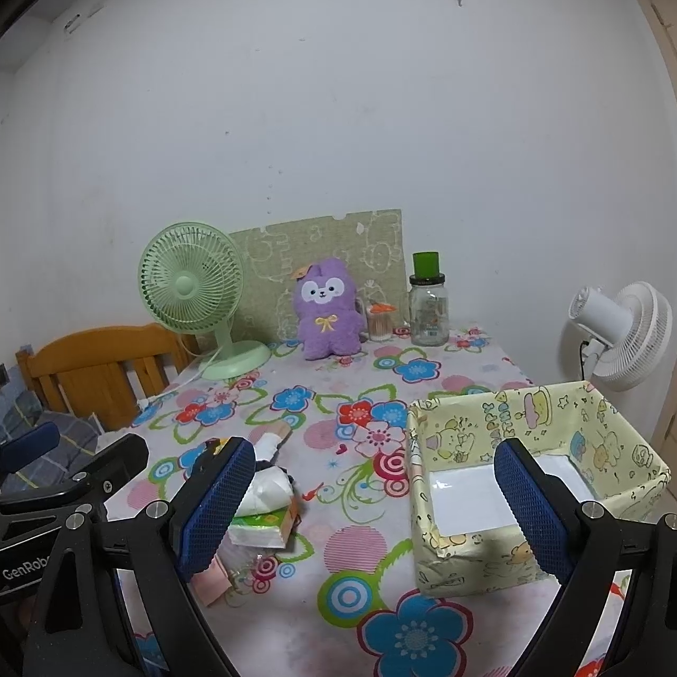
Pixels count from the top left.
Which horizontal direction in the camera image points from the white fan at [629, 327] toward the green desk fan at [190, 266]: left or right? Left.
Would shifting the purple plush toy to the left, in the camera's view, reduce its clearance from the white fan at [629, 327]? No.
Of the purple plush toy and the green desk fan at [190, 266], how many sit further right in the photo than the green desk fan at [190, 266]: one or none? One.
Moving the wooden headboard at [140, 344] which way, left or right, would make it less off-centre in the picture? Right.
